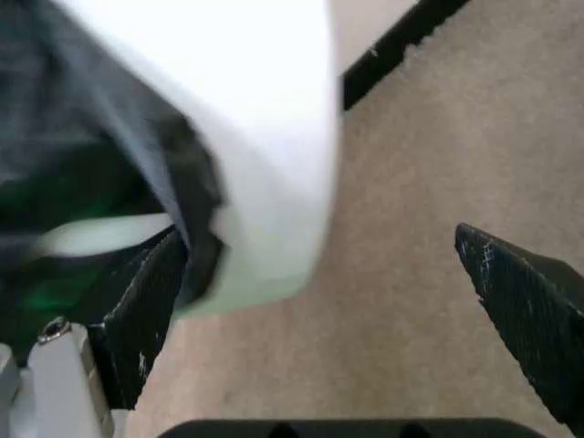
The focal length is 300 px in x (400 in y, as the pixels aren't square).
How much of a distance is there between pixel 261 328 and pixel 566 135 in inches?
17.83

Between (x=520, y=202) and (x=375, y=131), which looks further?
(x=375, y=131)

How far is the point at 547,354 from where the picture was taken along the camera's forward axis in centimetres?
7.5

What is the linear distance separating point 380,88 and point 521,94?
0.207m

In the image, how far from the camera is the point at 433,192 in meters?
0.390

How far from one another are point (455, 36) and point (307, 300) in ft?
1.239

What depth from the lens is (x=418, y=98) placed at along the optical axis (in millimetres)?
455

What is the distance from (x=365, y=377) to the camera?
1.204 feet

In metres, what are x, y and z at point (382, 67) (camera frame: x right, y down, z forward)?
(0.165, -0.194, 0.502)

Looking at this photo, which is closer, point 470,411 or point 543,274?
point 543,274

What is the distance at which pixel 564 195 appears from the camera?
29.3cm

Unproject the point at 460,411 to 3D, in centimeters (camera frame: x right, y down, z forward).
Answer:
(17.5, 14.4, 29.2)

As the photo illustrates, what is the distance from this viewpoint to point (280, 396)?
17.40 inches

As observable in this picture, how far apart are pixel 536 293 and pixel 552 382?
17mm

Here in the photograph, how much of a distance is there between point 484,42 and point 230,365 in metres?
0.556

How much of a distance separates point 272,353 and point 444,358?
10.27 inches

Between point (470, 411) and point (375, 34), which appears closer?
point (470, 411)

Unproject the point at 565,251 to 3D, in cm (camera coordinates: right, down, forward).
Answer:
(26.9, 2.3, 27.9)

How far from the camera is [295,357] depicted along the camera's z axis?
1.474ft

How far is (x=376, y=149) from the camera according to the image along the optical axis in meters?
0.479

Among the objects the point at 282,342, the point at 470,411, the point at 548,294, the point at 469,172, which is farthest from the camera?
the point at 282,342

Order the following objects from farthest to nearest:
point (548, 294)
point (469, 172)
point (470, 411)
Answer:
point (469, 172)
point (470, 411)
point (548, 294)

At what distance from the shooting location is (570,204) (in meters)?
0.288
